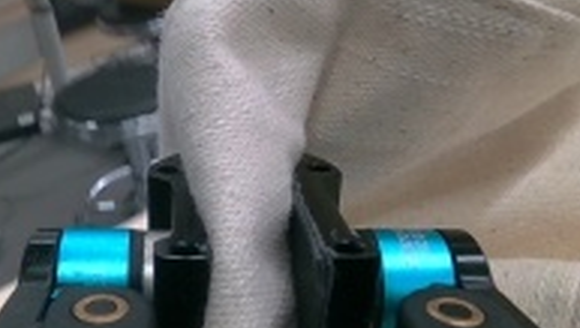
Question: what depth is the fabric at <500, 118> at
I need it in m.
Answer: 0.163 m, roughly.

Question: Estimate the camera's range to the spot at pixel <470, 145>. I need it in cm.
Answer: It's about 16.7 cm away.

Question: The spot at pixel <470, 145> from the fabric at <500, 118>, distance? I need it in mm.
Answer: 9 mm

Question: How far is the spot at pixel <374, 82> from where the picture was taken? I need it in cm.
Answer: Looks like 14.6 cm.

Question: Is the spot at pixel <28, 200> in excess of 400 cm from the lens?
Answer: nope

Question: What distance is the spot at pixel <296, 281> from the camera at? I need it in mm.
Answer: Close to 97 mm.

